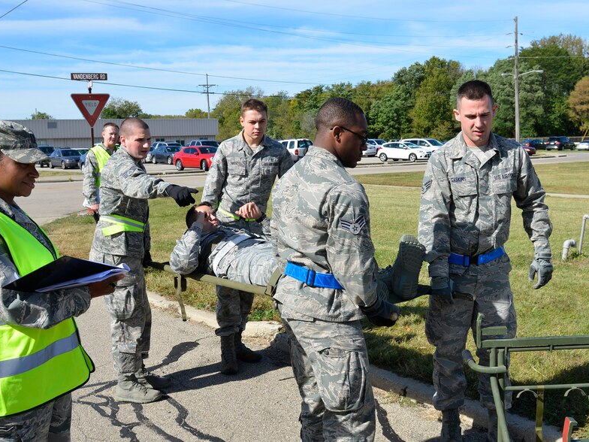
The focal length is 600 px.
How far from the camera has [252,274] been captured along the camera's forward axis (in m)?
4.28

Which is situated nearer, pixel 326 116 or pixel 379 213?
pixel 326 116

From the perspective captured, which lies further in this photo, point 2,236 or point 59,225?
point 59,225

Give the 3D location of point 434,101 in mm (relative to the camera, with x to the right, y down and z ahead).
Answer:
(16072, -13743, 68534)

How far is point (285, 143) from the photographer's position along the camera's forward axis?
129 ft

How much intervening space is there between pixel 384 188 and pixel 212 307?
599 inches

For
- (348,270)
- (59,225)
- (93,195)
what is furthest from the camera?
(59,225)

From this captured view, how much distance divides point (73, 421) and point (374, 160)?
42066 millimetres

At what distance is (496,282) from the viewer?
12.5ft

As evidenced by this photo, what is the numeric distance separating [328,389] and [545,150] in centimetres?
6310

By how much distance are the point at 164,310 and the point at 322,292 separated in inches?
191

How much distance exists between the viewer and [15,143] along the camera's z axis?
2.57 meters

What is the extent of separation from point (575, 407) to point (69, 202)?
18.6 meters

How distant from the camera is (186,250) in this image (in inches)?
177

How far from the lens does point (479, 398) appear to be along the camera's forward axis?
14.1 feet

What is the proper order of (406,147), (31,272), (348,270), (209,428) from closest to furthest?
(31,272)
(348,270)
(209,428)
(406,147)

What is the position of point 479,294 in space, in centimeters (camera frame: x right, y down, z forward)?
(118, 47, 380)

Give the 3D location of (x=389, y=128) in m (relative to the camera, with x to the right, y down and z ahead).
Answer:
(11.46, -11.09, 72.10)

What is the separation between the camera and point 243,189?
17.9 feet

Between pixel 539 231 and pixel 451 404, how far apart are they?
126cm

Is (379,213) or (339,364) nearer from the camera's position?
(339,364)

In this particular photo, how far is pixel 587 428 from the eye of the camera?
12.5 ft

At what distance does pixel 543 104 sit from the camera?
7551cm
